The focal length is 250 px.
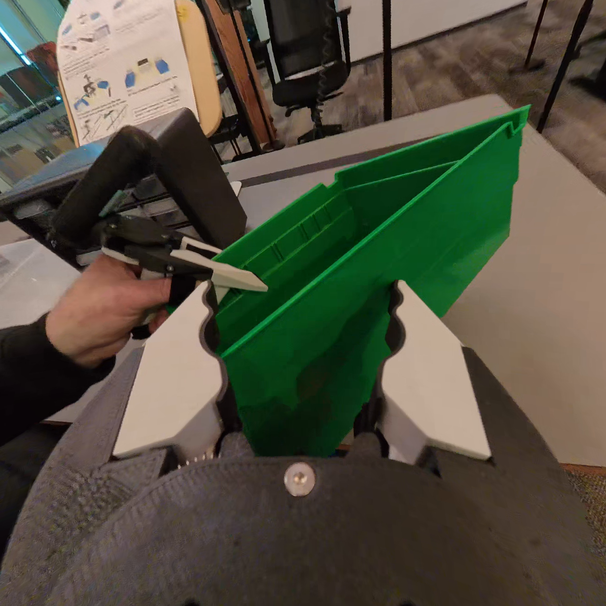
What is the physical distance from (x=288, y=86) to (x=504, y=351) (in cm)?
215.5

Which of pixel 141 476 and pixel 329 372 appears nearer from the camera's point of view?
pixel 141 476

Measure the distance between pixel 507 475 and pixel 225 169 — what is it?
89.1cm

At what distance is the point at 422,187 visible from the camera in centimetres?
26.1

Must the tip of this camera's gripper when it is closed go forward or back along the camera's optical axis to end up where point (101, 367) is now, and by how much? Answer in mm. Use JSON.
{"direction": "forward", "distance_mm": 113}

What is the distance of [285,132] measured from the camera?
9.042 ft

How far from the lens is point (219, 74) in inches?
71.29

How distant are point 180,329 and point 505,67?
3505 mm

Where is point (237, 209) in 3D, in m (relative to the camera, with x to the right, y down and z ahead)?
(-0.127, -0.181, 0.490)

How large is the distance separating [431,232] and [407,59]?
4377mm

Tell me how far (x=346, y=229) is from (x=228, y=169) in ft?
1.91

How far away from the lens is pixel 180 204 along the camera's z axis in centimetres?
33.9

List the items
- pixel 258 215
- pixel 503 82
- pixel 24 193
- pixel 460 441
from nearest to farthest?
pixel 460 441, pixel 24 193, pixel 258 215, pixel 503 82

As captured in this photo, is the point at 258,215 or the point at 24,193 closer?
the point at 24,193

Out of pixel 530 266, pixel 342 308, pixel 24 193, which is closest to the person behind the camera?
pixel 342 308

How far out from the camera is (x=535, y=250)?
31.5 cm

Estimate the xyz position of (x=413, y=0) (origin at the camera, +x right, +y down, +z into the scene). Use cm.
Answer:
(131.5, -360.3, 303.1)

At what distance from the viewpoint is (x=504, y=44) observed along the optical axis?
8.384 ft

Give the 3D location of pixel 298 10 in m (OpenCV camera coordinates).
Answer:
(-0.028, -1.935, 1.680)

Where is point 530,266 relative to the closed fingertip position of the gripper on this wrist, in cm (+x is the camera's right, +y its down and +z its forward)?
(27.1, -2.9, 15.1)

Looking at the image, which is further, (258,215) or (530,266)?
(258,215)

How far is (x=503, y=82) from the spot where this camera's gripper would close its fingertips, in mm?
3092

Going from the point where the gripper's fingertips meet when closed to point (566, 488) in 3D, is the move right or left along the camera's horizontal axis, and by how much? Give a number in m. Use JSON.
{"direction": "right", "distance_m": 0.053}

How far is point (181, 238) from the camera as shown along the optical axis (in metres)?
0.28

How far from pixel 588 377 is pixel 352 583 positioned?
30.8 centimetres

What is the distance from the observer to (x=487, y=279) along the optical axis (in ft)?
1.01

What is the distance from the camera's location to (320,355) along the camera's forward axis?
13.0 cm
